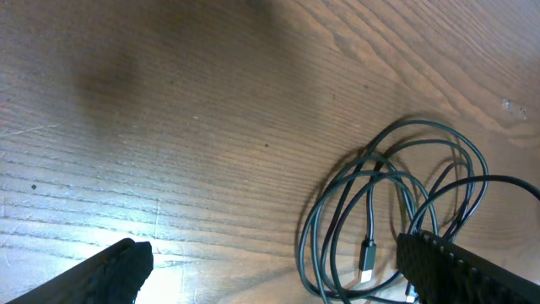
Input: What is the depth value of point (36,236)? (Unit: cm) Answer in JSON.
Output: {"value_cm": 14.7}
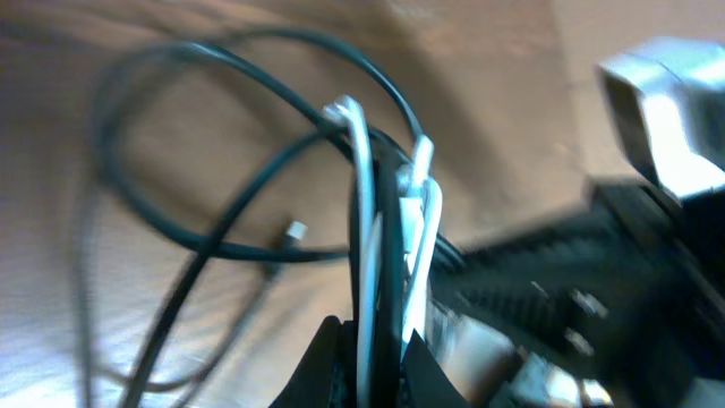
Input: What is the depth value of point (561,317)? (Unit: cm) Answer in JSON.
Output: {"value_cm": 15.6}
